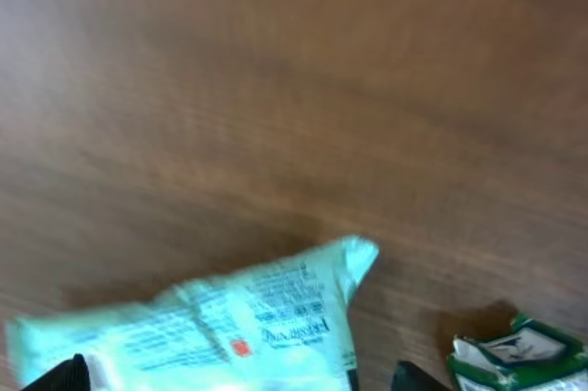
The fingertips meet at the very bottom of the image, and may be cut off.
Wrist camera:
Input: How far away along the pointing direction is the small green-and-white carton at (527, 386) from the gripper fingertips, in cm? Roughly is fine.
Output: Along the gripper's pointing direction, the small green-and-white carton at (527, 386) lies ahead of the fingertips by 3 cm.
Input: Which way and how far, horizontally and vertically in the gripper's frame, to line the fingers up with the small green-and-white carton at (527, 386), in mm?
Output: The alignment correction needed for the small green-and-white carton at (527, 386) in the gripper's own frame is 83 mm right and 27 mm down.
